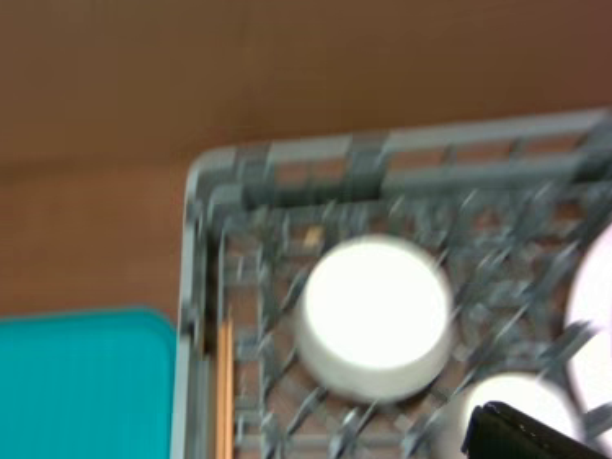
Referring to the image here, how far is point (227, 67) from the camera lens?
48.9 centimetres

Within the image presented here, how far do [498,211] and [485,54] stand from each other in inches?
5.55

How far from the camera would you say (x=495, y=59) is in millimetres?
513

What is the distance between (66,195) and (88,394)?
0.238 metres

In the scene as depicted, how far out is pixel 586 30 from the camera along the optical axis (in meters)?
0.496

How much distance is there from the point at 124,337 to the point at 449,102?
1.269 feet

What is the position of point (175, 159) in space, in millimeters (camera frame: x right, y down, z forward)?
(-148, -79, 585)

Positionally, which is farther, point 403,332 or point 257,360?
point 257,360

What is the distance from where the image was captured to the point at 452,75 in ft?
1.713

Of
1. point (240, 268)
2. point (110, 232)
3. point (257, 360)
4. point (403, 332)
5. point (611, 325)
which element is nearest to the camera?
point (403, 332)

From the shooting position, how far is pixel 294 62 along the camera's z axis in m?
0.492

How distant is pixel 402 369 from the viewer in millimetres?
360

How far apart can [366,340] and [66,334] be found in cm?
28.7

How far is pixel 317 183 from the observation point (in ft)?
1.569

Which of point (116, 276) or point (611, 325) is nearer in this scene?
point (611, 325)

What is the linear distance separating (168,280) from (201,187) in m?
0.115

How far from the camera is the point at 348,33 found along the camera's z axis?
0.471m

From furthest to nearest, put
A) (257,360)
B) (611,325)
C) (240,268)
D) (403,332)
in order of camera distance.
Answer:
(240,268) > (257,360) > (611,325) > (403,332)

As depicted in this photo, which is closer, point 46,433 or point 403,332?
point 403,332

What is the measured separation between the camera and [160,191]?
56.3 centimetres

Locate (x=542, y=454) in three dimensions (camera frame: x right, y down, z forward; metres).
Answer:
(0.032, 0.032, 0.080)

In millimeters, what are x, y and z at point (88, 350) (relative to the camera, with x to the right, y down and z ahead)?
(-201, 112, 465)

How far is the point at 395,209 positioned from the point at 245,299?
0.523 ft
